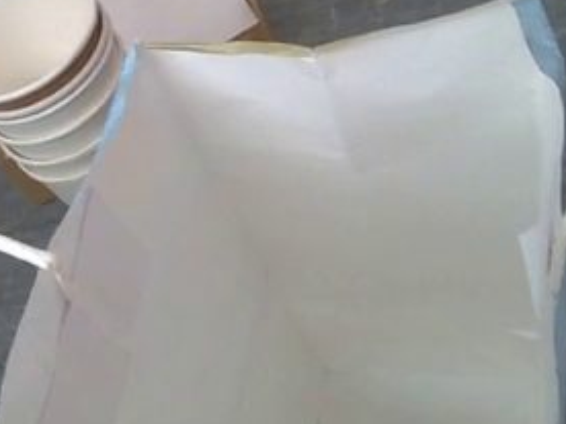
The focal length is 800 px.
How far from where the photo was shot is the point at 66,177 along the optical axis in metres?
0.423

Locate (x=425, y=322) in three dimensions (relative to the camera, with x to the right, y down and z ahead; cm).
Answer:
(6.1, 4.9, 37.1)

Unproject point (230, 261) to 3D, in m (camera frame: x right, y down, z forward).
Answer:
(-0.019, 0.018, 0.293)

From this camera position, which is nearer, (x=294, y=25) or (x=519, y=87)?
(x=519, y=87)

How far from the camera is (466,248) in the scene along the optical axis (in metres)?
0.300

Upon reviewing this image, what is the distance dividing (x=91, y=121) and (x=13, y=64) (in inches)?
1.94

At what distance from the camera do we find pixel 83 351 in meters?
0.203

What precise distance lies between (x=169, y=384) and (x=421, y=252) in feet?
0.354

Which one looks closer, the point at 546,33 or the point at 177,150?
the point at 546,33

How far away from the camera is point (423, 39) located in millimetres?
208

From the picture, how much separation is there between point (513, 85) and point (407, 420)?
0.808ft

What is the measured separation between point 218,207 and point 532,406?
0.215 m

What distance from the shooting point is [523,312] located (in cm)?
35.2

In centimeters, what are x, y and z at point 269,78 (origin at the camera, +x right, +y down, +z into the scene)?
(-0.4, -3.7, 22.4)

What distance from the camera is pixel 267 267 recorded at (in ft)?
1.075

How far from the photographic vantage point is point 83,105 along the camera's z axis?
39.0cm

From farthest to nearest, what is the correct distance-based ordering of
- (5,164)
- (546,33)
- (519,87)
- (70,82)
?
(5,164), (70,82), (519,87), (546,33)

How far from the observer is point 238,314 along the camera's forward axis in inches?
12.00

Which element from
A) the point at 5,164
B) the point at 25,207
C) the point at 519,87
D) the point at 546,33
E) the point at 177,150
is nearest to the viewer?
the point at 546,33

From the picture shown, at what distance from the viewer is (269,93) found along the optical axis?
0.752 feet

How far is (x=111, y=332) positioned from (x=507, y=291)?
17.6cm

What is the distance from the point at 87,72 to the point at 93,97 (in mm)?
17

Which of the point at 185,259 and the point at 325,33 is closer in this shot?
the point at 185,259
